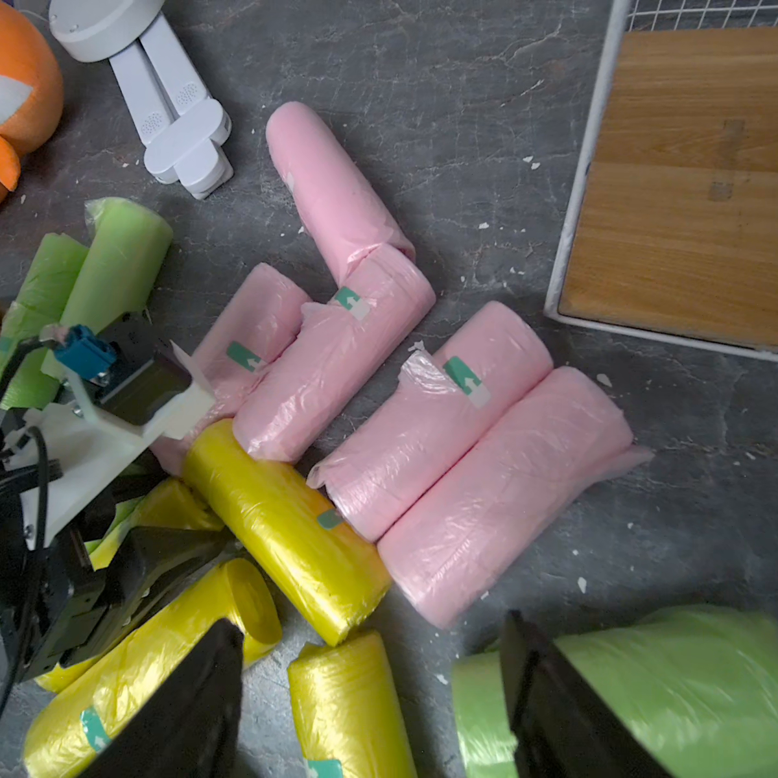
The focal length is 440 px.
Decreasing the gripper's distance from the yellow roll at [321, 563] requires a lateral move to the left.
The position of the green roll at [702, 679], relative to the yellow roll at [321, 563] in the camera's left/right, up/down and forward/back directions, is 15.8 centimeters right, 2.7 centimeters down and 4.5 centimeters back.
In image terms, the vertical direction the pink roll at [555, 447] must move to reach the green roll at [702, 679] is down.
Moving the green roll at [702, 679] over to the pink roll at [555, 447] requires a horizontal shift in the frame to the left.
